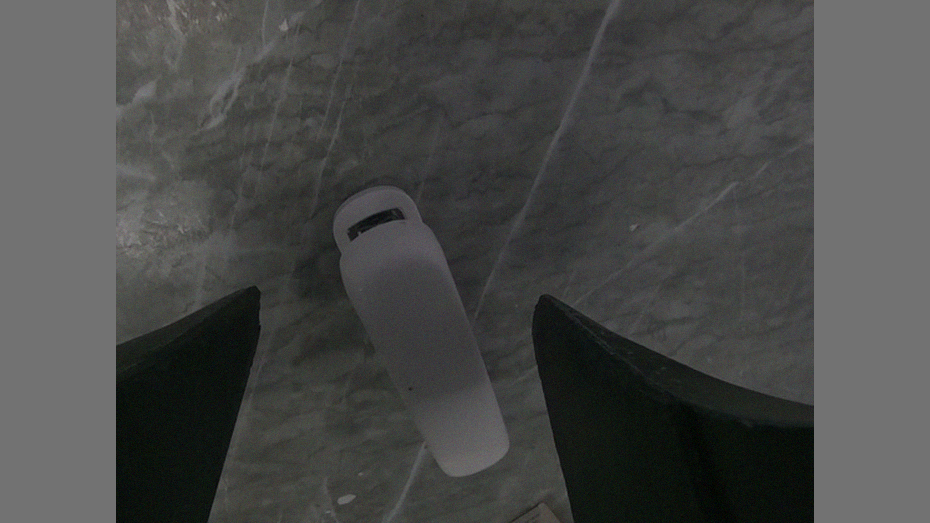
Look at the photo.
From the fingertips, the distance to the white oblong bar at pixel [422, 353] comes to 19 mm.
